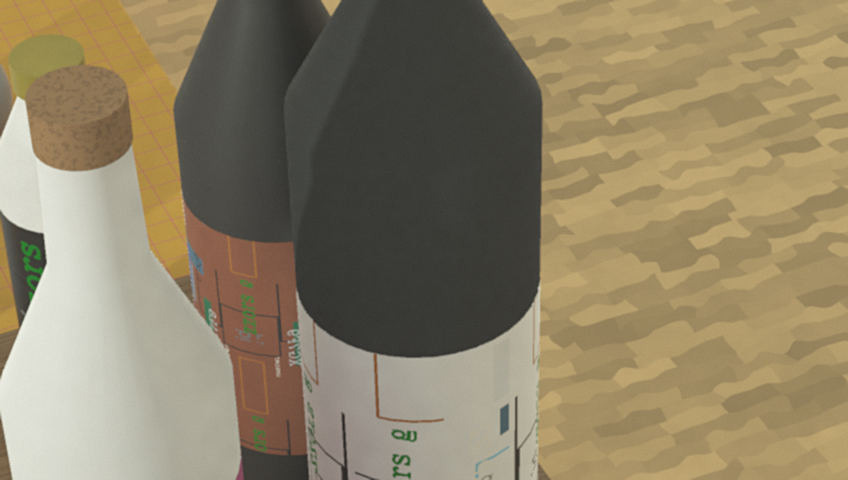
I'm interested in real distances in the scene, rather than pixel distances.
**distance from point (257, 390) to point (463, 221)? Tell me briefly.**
Roughly 0.175 metres in a straight line.

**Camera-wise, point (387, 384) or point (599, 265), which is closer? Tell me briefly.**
point (387, 384)

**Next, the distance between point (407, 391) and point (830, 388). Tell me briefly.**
Around 1.134 metres.

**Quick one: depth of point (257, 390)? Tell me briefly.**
Roughly 0.932 metres from the viewpoint.

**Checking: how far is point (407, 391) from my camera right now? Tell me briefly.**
I'd say 0.834 metres.

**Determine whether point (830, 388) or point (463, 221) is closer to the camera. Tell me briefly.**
I'd say point (463, 221).

